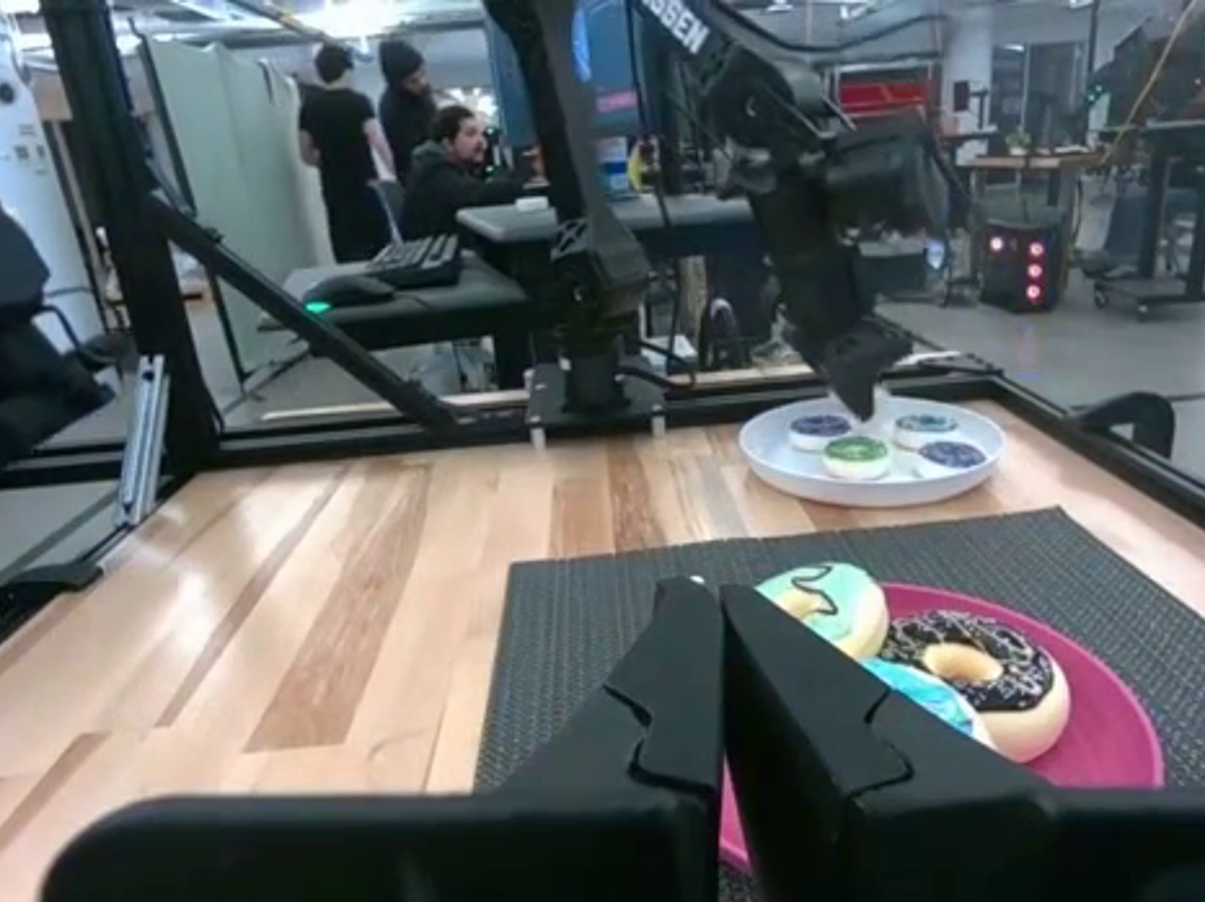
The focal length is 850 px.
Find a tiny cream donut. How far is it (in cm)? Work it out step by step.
Location: (854, 456)
Edges: (823, 458), (890, 458)
Apparent size = 890 - 823 = 67 px
Actual size ≈ 4.7 cm
Depth = focal length · actual size / apparent size = 850 · 4.7 / 67 = 59.6 cm
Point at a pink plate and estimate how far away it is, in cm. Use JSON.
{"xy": [1108, 750], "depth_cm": 31.3}
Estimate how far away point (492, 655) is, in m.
0.436
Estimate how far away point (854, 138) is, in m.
0.556
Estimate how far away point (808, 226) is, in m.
0.588
